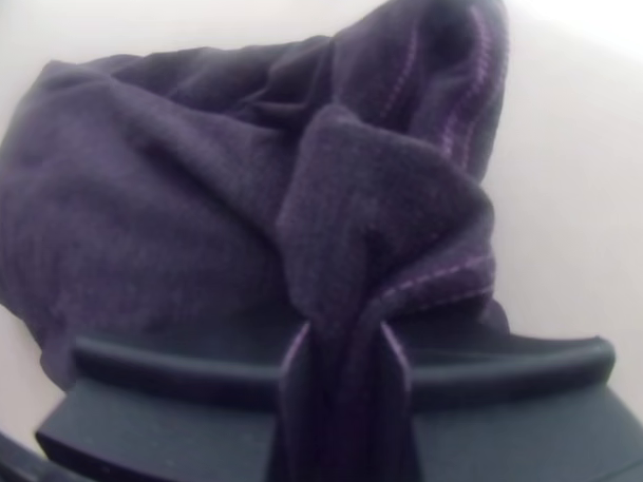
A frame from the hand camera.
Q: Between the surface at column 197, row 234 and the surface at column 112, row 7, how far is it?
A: 0.224 m
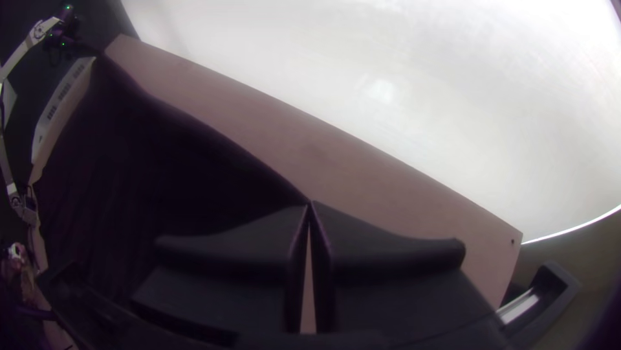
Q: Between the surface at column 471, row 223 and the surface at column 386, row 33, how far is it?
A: 0.251 m
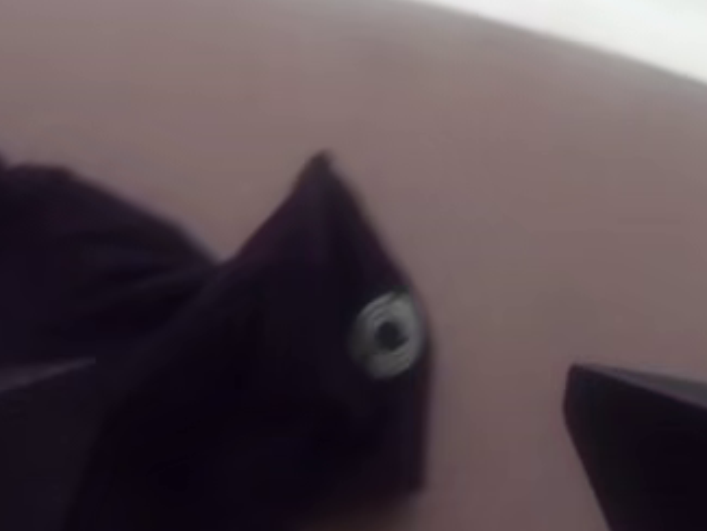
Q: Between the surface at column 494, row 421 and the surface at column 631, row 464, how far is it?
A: 0.179 m
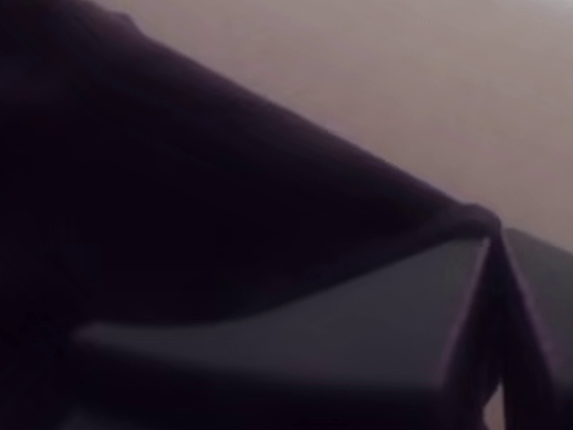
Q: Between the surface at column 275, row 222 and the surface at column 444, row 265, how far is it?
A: 0.145 m
